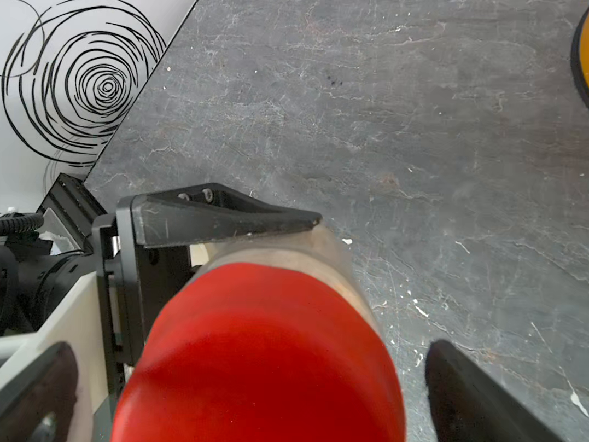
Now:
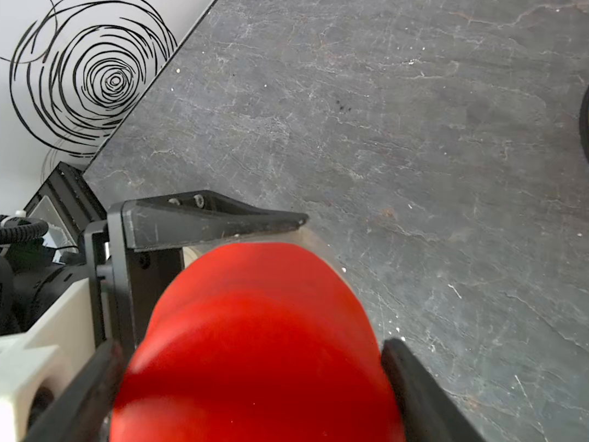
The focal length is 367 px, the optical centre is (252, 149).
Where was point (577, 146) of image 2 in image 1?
[571, 88]
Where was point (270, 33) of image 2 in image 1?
[256, 20]
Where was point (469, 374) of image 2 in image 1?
[485, 328]
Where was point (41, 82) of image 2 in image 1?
[34, 95]
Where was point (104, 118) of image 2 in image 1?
[100, 125]
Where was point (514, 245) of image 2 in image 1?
[517, 194]
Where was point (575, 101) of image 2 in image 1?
[565, 44]
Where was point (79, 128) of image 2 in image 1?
[75, 137]
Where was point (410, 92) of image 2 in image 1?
[399, 58]
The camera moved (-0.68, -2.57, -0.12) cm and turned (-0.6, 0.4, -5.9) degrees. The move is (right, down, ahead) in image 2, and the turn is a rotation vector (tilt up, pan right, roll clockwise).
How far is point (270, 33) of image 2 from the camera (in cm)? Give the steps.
Match in image 1: (256, 20)
Lens distortion: small, but non-square pixels can throw off triangulation
Estimated depth: about 62.0 cm
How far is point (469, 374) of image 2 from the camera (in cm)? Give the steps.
Match in image 1: (485, 328)
Lens distortion: small, but non-square pixels can throw off triangulation
Estimated depth: about 34.6 cm
